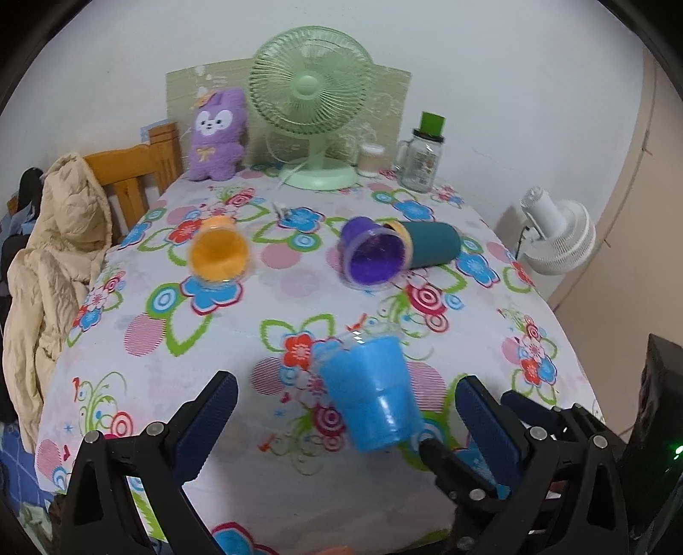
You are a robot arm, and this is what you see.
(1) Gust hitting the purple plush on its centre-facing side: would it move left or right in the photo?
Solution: Left.
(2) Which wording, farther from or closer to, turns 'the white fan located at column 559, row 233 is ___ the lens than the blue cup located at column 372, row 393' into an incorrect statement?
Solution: Closer to.
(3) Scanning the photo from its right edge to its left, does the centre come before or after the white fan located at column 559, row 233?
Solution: After.
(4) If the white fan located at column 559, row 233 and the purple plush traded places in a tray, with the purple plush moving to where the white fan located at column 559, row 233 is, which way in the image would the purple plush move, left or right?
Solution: Right.
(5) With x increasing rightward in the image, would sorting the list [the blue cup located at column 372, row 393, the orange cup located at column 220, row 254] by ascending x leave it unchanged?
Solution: No.
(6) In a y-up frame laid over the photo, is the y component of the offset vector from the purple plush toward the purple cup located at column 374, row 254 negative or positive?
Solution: Negative.
